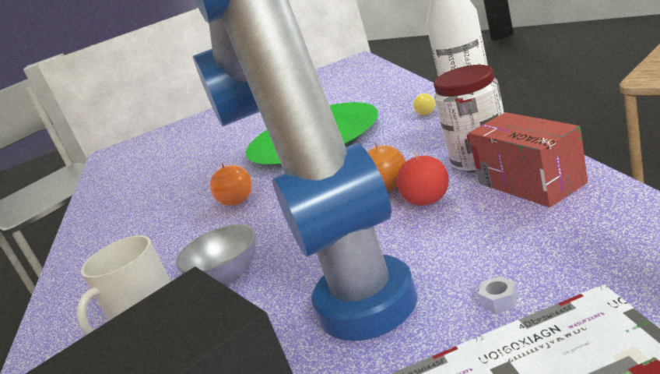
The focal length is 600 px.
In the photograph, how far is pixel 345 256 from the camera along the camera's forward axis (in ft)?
1.91

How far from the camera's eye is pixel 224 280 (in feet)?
2.48

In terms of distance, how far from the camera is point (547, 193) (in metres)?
0.70

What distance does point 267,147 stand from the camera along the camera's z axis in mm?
1180

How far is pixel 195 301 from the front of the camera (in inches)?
23.39

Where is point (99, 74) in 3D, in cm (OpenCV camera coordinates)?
(-58.9, -28.7, 153.5)

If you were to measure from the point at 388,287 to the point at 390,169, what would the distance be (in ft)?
0.87

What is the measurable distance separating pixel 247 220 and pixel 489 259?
1.343ft

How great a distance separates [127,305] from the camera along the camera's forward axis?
694 millimetres

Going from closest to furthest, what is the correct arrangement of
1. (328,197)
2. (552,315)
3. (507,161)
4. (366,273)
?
(552,315) < (328,197) < (366,273) < (507,161)

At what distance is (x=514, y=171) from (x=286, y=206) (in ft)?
1.04

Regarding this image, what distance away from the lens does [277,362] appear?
1.834 feet

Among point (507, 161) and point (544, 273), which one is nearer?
point (544, 273)

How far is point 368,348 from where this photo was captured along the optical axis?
1.935ft

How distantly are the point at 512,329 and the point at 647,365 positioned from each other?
97 mm

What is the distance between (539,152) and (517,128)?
7.3cm

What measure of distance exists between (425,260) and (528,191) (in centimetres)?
15.8

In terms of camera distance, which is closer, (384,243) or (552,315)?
(552,315)

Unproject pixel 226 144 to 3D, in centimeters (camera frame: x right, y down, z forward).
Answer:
(-22.4, -9.2, 130.7)

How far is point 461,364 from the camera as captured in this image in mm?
450

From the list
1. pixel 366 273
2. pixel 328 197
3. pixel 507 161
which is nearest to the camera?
pixel 328 197

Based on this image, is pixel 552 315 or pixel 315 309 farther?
pixel 315 309

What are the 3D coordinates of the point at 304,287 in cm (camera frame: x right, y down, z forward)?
(-3.0, 12.0, 71.9)
